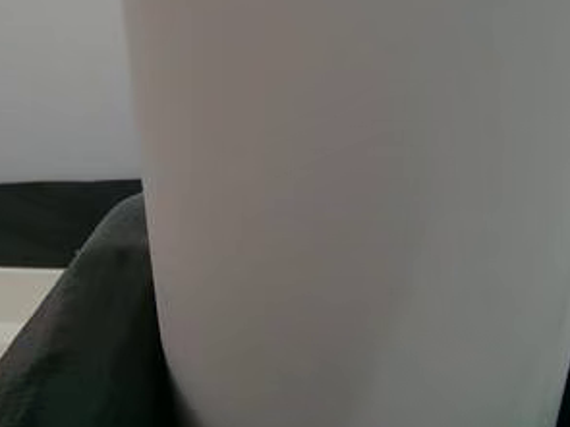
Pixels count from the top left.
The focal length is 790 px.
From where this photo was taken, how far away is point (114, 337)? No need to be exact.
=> 0.06m.
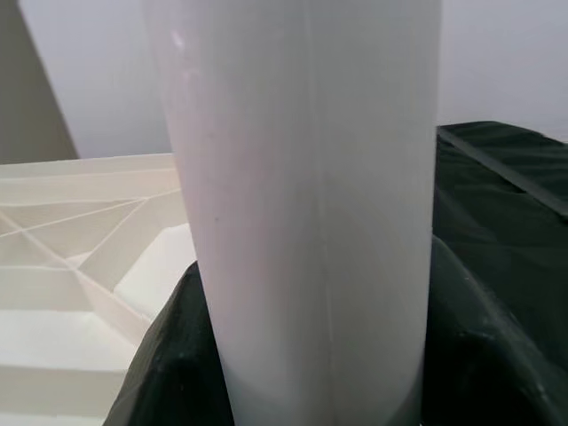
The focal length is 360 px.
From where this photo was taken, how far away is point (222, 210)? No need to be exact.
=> 0.05m.
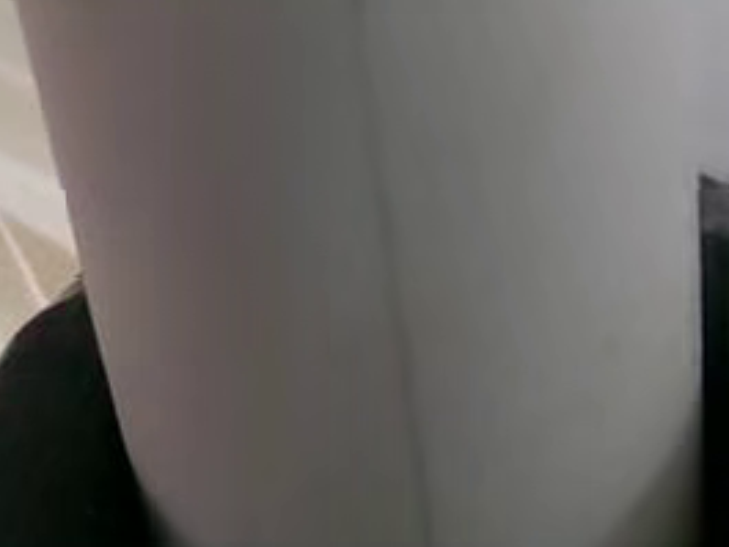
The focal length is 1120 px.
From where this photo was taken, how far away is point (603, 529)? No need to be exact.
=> 0.06m.
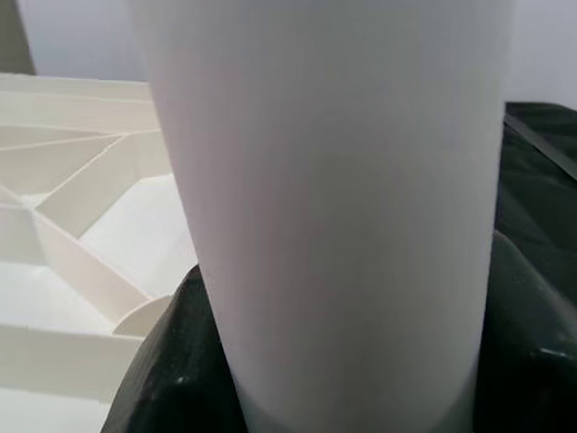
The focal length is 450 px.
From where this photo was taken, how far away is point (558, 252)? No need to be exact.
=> 0.23m.
